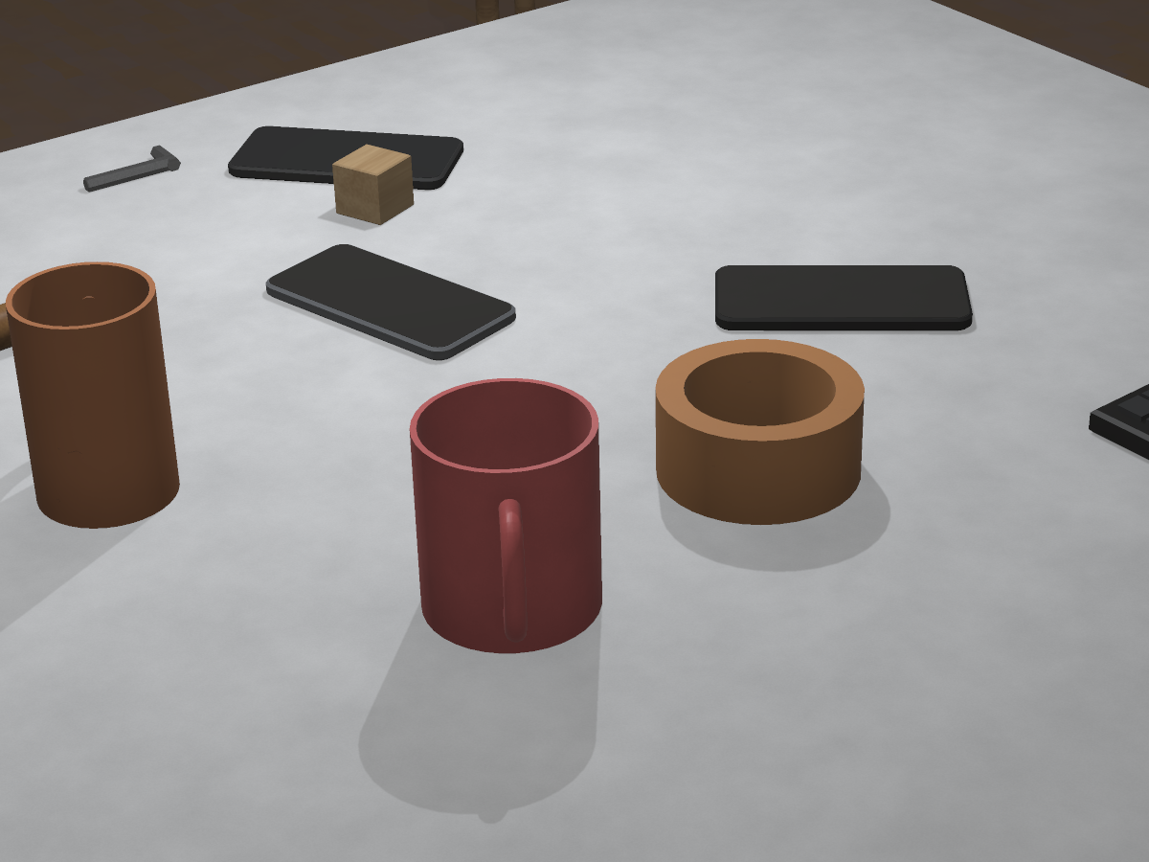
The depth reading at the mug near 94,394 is 1.17 metres.
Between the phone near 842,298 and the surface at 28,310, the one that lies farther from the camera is the phone near 842,298.
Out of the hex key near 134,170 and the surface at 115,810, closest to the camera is the surface at 115,810.
